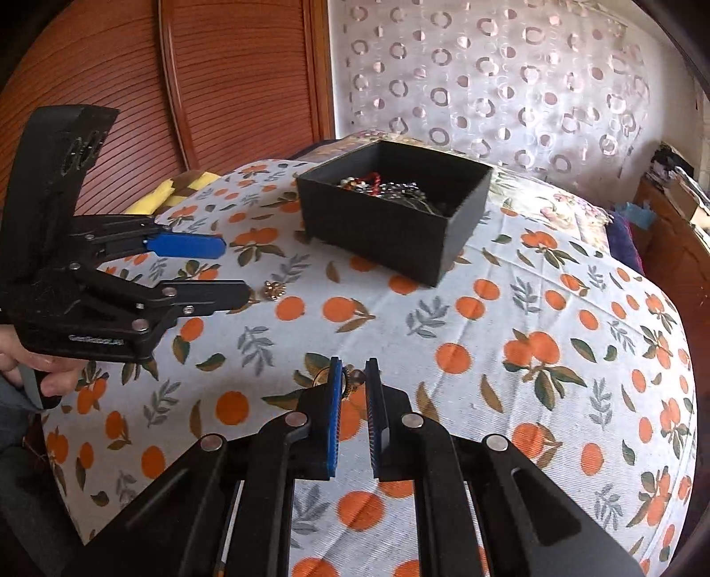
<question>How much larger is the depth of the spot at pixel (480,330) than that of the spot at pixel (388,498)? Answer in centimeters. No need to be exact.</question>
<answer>The spot at pixel (480,330) sits 6 centimeters further back.</answer>
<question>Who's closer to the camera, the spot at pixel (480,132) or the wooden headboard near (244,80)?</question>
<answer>Closer: the wooden headboard near (244,80)</answer>
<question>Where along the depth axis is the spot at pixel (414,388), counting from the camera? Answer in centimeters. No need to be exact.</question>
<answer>Roughly 14 centimeters.</answer>
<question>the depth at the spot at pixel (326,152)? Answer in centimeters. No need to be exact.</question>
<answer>About 104 centimeters.</answer>
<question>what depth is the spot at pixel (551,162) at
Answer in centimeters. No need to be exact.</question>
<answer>Depth: 136 centimeters.</answer>
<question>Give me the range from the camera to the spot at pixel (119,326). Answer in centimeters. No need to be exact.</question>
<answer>Depth: 8 centimeters.</answer>
